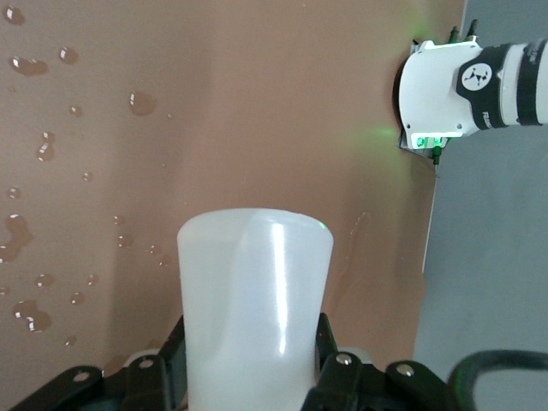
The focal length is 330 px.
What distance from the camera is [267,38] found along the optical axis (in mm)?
351

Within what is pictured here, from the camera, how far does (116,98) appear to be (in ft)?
0.845

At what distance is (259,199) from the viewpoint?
372 mm

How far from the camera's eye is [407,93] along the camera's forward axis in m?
0.528

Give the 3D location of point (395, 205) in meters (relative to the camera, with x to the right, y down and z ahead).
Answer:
(0.215, -0.003, 0.597)

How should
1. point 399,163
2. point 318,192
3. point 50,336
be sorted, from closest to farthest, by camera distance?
point 50,336 < point 318,192 < point 399,163

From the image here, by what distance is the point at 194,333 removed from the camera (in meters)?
0.131

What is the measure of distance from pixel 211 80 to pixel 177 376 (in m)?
0.261

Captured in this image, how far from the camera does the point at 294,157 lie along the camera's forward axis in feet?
1.322

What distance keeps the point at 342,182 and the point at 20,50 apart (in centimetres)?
37.7

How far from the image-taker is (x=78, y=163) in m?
0.246

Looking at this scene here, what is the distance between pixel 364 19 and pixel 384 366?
625 mm

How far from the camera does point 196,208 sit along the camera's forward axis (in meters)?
0.320

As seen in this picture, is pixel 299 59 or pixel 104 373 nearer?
pixel 104 373

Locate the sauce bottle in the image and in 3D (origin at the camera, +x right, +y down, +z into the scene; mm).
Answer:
(254, 282), at (-8, 28, 123)

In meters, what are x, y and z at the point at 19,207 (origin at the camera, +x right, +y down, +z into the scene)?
(-0.176, 0.001, 0.225)

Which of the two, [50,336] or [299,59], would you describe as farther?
[299,59]

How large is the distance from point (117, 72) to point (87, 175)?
8.3 centimetres
